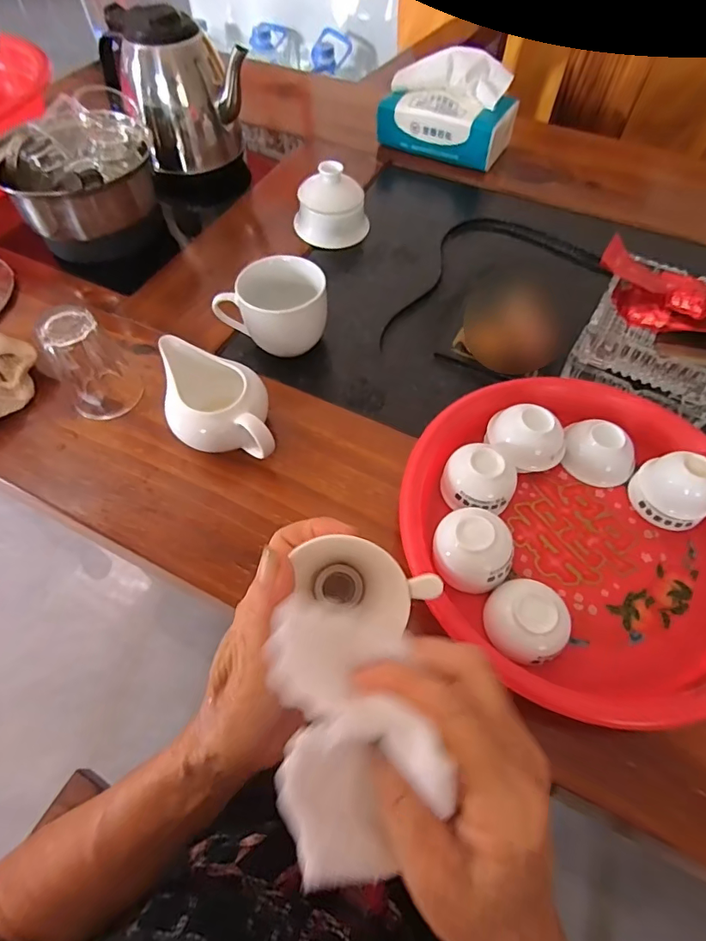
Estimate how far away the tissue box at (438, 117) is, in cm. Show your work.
Edges: (376, 109), (517, 109)
Physical span ~ 17.8 cm
Span in pixels = 517 - 376 = 141 px
Focal length ~ 490 px
Depth = focal length * physical span / span in pixels = 490 * 17.8 / 141 = 61.9 cm
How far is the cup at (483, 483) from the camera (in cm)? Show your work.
Edges: (440, 478), (517, 478)
Physical span ~ 5.8 cm
Span in pixels = 517 - 440 = 77 px
Depth = focal length * physical span / span in pixels = 490 * 5.8 / 77 = 36.9 cm
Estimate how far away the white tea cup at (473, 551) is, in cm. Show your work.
Edges: (471, 507), (471, 594)
Physical span ~ 5.9 cm
Span in pixels = 594 - 507 = 87 px
Depth = focal length * physical span / span in pixels = 490 * 5.9 / 87 = 33.2 cm
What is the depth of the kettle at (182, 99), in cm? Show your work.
Edges: (173, 6), (173, 191)
Physical span ~ 22.6 cm
Span in pixels = 191 - 6 = 185 px
Depth = focal length * physical span / span in pixels = 490 * 22.6 / 185 = 59.9 cm
